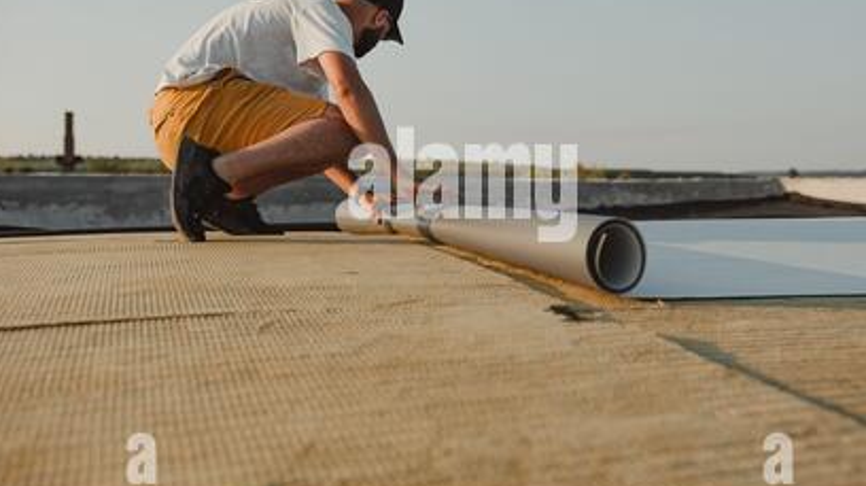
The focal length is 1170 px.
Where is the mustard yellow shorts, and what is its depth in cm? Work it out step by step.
Position in the image: (228, 113)
Edge pixels: (151, 124), (325, 102)
Span in the image = sqrt((325 - 151)**2 + (124 - 102)**2) = 175 px
Physical span ~ 51.0 cm
Depth = focal length * physical span / span in the image = 1170 * 51.0 / 175 = 341.0 cm
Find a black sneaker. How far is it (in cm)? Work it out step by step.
Position in the image: (194, 189)
Edge pixels: (192, 240), (196, 143)
Span in the image = sqrt((196 - 192)**2 + (240 - 143)**2) = 97 px
Physical span ~ 28.2 cm
Depth = focal length * physical span / span in the image = 1170 * 28.2 / 97 = 340.1 cm
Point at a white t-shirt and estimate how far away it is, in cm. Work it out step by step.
Position in the image: (266, 43)
Edge pixels: (164, 66), (351, 28)
Span in the image = sqrt((351 - 164)**2 + (66 - 28)**2) = 191 px
Physical span ~ 55.7 cm
Depth = focal length * physical span / span in the image = 1170 * 55.7 / 191 = 341.2 cm
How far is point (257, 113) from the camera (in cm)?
342.3
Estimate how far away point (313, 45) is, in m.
3.22
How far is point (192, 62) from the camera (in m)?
3.44
